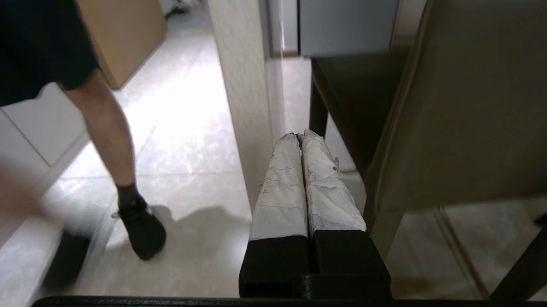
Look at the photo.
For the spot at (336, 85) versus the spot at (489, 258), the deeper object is the spot at (489, 258).
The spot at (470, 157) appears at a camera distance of 28.6 cm.
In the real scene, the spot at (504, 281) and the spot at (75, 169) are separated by 156.8 cm, point to point.
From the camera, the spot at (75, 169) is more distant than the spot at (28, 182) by 16.7 cm.
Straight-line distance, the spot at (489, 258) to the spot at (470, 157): 79.7 cm.
